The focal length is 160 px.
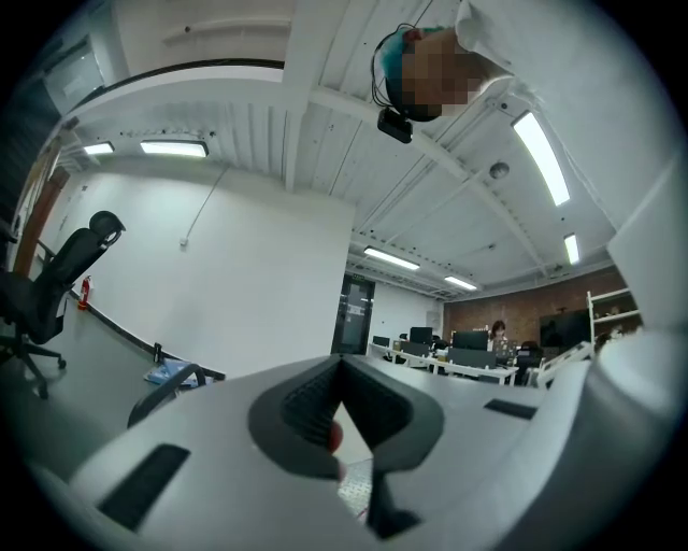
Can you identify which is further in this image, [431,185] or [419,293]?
[419,293]

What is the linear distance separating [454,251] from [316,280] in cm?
277.6

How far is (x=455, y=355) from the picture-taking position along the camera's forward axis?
202.2 cm

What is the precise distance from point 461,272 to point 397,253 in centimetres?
209.0

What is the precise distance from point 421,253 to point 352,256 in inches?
59.89

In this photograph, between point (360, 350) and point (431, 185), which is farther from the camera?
point (360, 350)

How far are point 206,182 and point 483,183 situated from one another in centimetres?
335.3

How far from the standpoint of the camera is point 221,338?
1.334 metres

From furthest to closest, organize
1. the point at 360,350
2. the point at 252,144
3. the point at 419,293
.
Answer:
the point at 419,293
the point at 360,350
the point at 252,144

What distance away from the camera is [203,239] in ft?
4.731

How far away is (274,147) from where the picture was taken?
1487mm

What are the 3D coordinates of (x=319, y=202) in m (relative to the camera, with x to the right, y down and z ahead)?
(-0.313, -0.980, 2.024)

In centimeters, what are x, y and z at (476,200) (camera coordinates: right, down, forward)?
(170.7, -98.0, 162.7)

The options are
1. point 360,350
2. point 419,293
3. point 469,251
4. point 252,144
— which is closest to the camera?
point 252,144

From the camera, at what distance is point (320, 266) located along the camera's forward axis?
184.2 centimetres

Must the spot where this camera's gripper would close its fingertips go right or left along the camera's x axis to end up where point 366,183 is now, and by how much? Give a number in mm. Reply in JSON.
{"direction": "right", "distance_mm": 273}

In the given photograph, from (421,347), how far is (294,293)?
7.855 feet

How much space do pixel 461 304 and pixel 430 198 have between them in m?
4.529

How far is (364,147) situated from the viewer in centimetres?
140.0

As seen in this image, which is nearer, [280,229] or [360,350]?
[280,229]

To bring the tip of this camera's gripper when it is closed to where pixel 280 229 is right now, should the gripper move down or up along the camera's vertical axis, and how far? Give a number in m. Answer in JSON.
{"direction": "up", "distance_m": 0.598}

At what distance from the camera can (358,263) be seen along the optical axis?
3.842 metres

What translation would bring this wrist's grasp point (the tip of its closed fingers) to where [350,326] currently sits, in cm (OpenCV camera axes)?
(20.0, 133.8, 432.2)

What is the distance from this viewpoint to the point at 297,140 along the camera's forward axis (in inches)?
47.99

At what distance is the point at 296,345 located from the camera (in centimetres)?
156.8

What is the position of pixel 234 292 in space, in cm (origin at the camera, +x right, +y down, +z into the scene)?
(-110.3, 15.5, 147.0)

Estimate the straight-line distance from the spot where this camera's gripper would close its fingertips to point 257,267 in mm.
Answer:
1754
